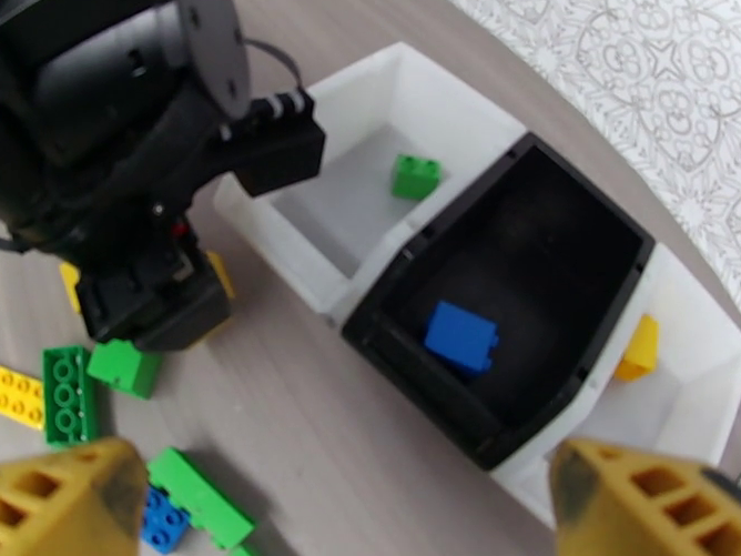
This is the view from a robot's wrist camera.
If you numbered the yellow lego located at (x=640, y=347) and the blue lego located at (x=460, y=334) from right to left, which would get number 1: the blue lego located at (x=460, y=334) or the yellow lego located at (x=640, y=347)?
(A) the yellow lego
(B) the blue lego
Answer:
(A) the yellow lego
Sweeping the green lego located at (x=416, y=175) closer to the yellow lego located at (x=640, y=347): fingers go on which side of the green lego located at (x=416, y=175), left or right, in the camera view?
(A) left
(B) right
Answer:
(A) left
On which side should I place a label so it stays clear of the black container located at (x=590, y=236), right or left?
(A) right
(B) left
Answer:
(B) left
Which way should the black container located at (x=590, y=236) slide to get closer to the centre of the photo, right or left?
(A) left
(B) right
Answer:
(A) left
